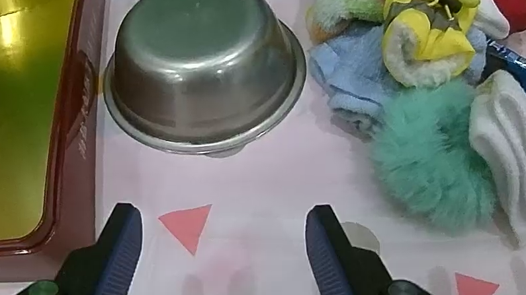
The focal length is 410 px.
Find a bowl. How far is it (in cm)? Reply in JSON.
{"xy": [205, 60], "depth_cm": 21.2}
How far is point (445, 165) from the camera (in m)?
0.167
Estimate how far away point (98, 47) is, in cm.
28.0
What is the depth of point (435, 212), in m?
0.166
